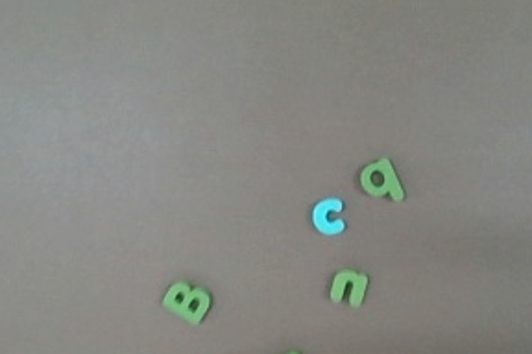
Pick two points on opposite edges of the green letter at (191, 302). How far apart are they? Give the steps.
True size ≈ 3.3 cm
Edges: (170, 289), (208, 313)
Size in the image = √((208 - 170)² + (313 - 289)²) = 45 px
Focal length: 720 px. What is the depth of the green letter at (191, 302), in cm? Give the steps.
Depth = focal length × true size / size in the image = 720 × 3.3 / 45 = 52.8 cm
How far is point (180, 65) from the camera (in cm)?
51.1
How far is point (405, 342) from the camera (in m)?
0.534
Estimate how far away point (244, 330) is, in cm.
53.5
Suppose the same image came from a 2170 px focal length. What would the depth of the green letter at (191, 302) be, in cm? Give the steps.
Depth = focal length × true size / size in the image = 2170 × 3.3 / 45 = 159.1 cm
